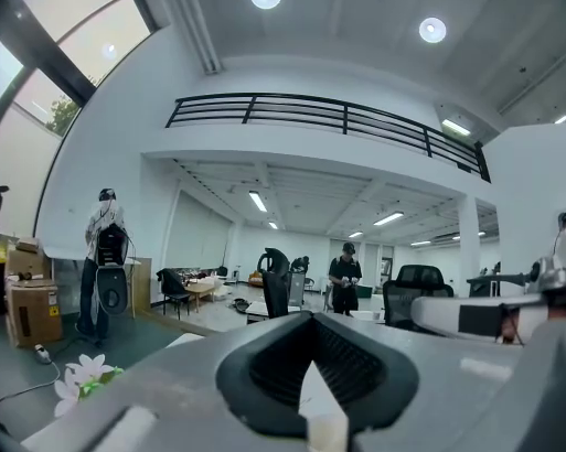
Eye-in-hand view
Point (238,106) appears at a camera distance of 2.4 metres.
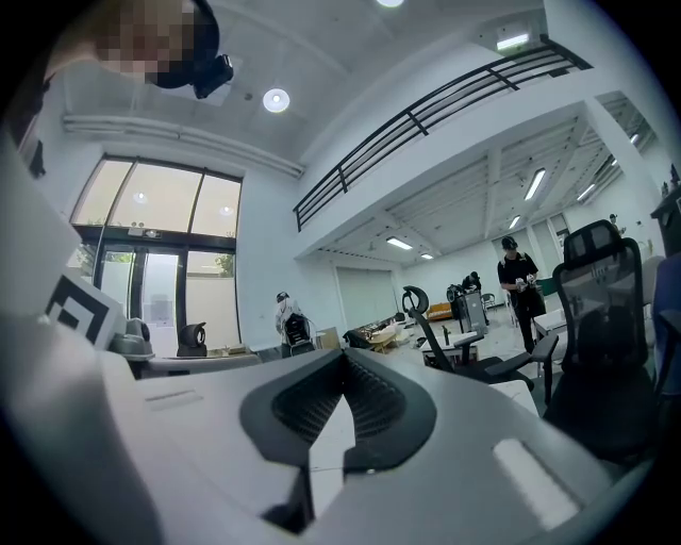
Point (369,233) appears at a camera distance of 3.4 metres.
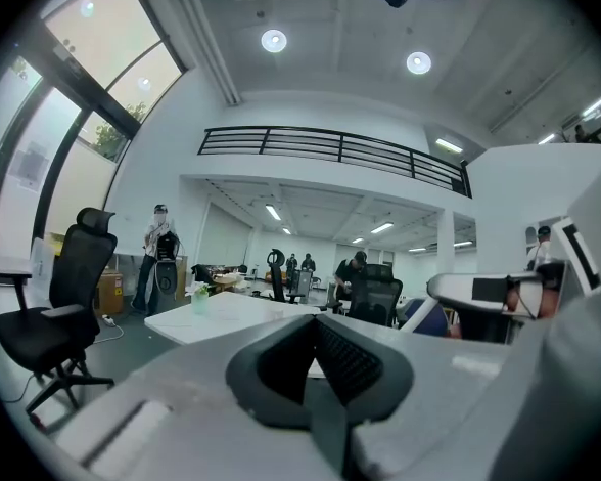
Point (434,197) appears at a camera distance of 2.1 metres.
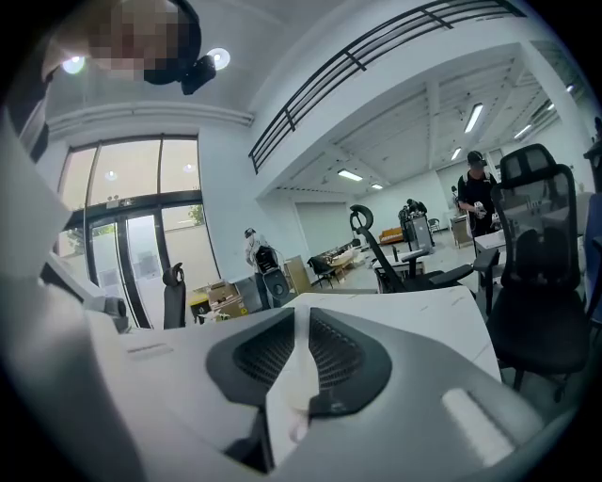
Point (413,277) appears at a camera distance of 1.0 metres.
